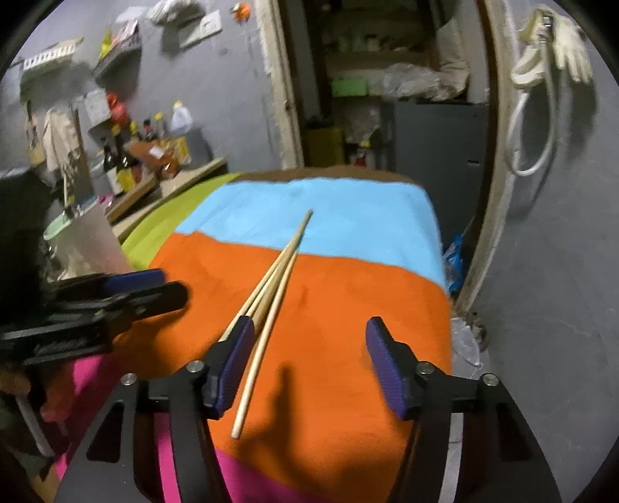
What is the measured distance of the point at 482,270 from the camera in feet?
2.45

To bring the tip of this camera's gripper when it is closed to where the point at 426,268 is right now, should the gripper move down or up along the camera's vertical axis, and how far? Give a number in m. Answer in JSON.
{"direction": "up", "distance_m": 0.027}

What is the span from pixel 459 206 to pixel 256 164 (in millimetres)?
953

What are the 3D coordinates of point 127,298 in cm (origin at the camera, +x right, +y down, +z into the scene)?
(-10.8, 2.4, 11.1)

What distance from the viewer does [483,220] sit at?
699 mm

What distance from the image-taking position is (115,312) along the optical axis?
0.10 meters

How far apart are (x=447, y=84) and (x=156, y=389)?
1.26m

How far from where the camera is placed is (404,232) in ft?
0.80

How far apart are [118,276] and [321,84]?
1.85 m

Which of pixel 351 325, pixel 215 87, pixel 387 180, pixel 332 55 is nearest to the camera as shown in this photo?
pixel 351 325

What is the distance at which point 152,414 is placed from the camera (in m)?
0.06

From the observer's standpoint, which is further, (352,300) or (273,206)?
(273,206)

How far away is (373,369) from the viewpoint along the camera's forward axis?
143 millimetres

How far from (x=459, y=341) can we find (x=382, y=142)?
1183 millimetres

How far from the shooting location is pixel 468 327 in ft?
2.79

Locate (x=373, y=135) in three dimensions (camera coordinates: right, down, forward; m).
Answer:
(0.453, -0.834, 1.420)

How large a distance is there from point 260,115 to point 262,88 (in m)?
0.09

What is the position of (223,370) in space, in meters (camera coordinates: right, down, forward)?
(-0.029, 0.039, 0.073)

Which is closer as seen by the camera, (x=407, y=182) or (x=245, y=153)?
(x=407, y=182)

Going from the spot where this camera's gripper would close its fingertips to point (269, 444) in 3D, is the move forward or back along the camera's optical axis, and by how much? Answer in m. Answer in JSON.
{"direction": "back", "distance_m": 0.019}

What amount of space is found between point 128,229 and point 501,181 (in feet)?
3.43

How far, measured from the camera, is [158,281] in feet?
0.58

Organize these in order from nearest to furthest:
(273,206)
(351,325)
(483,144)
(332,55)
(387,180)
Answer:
(351,325)
(273,206)
(387,180)
(483,144)
(332,55)

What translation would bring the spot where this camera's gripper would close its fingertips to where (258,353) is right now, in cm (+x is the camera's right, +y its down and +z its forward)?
(-3.7, 3.4, 3.4)

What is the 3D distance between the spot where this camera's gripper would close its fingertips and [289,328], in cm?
5.6

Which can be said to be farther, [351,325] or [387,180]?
[387,180]

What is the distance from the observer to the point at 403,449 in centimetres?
9.6
